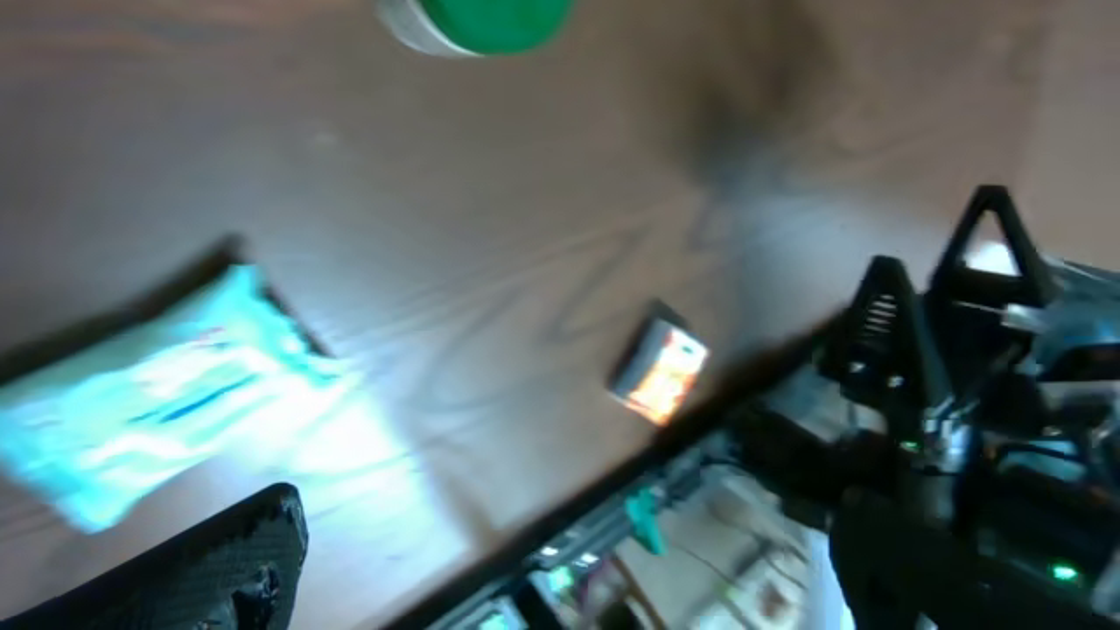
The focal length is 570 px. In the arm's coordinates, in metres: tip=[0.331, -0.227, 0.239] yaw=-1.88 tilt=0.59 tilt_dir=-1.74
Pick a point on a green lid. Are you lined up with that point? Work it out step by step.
Green lid: at (496, 27)
Spot straight below the gripper: (293, 230)
Offset right in the picture ≈ 0.074 m
Offset up in the picture ≈ 0.090 m
Picture right, in the arm's axes = (cos(yaw), sin(yaw)) = (cos(-1.88), sin(-1.88)) = (-0.304, -0.953)
Picture up, in the arm's axes = (-sin(yaw), cos(yaw)) = (0.953, -0.304)
Move = offset right · picture right + offset up · picture up = 0.074 · (-0.304, -0.953) + 0.090 · (0.953, -0.304) = (0.063, -0.098) m
Goal = tip + move = (0.331, -0.227) + (0.063, -0.098) = (0.394, -0.325) m
Length of the move = √(0.063² + (-0.098)²) = 0.117 m
Lined up (within 0.02 m)? 0.117 ≥ 0.02, so no
